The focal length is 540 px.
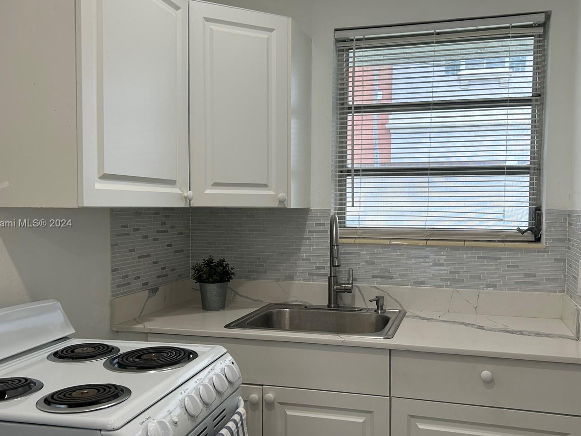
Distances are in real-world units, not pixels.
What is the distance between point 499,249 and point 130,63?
1.67m

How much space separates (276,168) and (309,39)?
705mm

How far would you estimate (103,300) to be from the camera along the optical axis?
83.7 inches

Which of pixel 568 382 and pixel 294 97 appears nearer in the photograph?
pixel 568 382

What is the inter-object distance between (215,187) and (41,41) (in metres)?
0.85

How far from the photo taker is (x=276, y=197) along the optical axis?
2.28m

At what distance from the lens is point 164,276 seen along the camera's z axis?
2549 millimetres

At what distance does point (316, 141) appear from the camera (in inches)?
101

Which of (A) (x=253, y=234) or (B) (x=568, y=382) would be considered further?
(A) (x=253, y=234)

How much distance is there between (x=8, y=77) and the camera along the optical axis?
156 centimetres

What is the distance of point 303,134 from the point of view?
8.16 feet

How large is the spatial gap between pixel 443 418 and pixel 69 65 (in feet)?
5.35

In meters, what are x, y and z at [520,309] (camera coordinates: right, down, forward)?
(0.99, 0.39, 2.31)

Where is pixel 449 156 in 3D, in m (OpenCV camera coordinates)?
(0.73, -0.28, 2.47)

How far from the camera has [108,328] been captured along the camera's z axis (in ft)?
7.07

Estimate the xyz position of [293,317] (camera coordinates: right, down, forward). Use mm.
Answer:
(14, 457, 2483)

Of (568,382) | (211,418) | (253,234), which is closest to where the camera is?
(211,418)

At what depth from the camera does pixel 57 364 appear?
5.01ft

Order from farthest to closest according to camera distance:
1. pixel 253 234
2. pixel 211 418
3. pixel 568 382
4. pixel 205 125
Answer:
pixel 253 234, pixel 205 125, pixel 568 382, pixel 211 418

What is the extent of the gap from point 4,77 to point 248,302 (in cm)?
149

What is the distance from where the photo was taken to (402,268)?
97.3 inches

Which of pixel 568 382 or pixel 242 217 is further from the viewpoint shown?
pixel 242 217

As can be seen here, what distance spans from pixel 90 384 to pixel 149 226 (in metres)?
1.18
